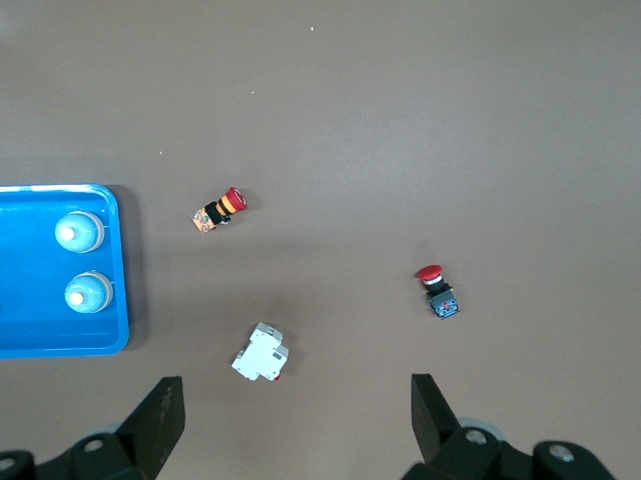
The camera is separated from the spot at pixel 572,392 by 632 millimeters.
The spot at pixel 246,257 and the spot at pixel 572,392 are 576 millimeters apart.
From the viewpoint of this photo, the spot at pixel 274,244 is 603 millimeters away.
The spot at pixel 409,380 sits 630 millimeters from the camera.
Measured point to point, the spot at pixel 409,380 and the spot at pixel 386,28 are 547 millimeters apart.
